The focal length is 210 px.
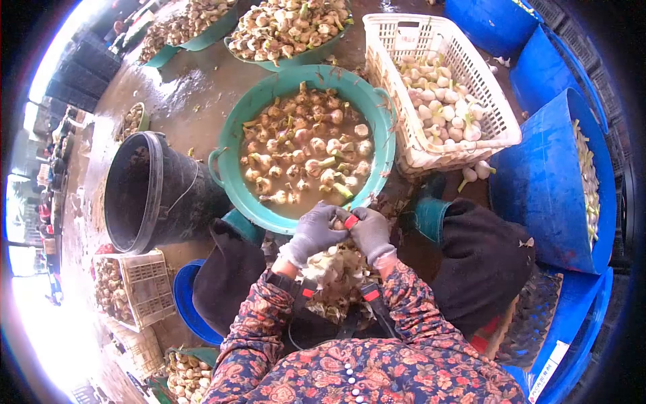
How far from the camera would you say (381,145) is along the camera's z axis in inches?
21.44

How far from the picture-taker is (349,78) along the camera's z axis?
534 millimetres

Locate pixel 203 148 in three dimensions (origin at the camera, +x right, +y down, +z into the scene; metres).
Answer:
(-0.523, -0.268, 0.767)

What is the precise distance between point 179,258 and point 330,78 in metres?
0.977

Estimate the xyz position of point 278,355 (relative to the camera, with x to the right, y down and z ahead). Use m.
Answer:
(-0.078, 0.253, 0.292)

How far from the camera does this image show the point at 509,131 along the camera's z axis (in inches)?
14.69

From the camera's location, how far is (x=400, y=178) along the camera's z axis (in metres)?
0.664

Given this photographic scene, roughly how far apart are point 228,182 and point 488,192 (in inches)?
35.49

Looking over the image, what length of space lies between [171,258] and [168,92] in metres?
0.970

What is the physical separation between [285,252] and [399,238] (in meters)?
0.422

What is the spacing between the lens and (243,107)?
0.593 meters

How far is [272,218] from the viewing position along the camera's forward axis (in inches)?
21.70

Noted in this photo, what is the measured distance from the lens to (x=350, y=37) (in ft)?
2.305

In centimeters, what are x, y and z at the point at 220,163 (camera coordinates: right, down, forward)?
(-32.1, -14.7, 57.9)

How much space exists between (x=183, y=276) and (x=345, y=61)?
0.989 metres

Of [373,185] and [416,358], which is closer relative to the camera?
[416,358]

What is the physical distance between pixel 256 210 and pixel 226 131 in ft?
0.974

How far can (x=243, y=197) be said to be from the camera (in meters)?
0.569

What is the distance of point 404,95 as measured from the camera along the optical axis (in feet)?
1.339
